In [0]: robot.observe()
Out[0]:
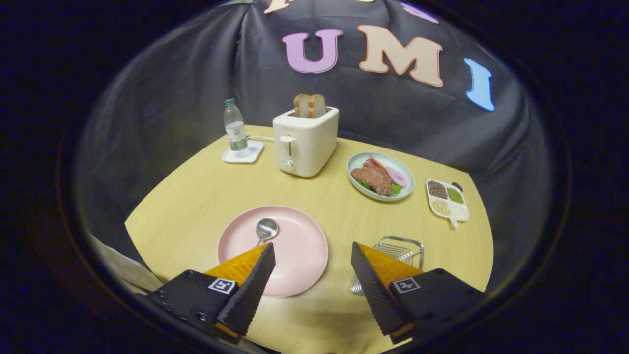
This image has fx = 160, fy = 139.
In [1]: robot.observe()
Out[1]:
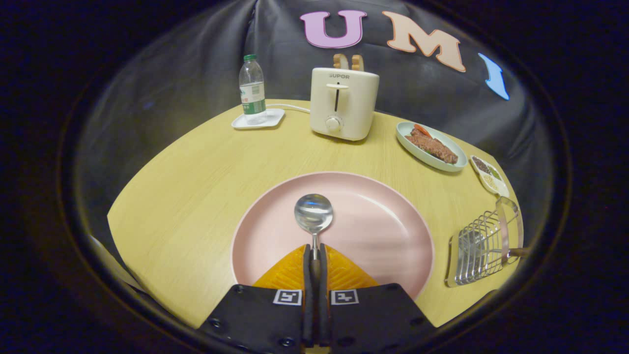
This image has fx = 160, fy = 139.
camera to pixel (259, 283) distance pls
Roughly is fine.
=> Pixel (259, 283) sits about 77 millimetres away.
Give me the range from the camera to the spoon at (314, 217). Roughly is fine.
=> That's 172 millimetres.
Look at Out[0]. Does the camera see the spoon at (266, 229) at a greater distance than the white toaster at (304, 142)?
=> No
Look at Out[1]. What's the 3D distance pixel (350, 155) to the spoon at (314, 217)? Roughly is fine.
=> Roughly 165 millimetres in a straight line.
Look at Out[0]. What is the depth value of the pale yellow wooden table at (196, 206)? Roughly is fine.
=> The depth is 340 millimetres.
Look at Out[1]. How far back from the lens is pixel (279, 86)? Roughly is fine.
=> Close to 614 millimetres.
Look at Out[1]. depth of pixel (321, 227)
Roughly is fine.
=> It's 166 millimetres away.
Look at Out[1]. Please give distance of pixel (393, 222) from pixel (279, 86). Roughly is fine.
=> Roughly 774 millimetres.
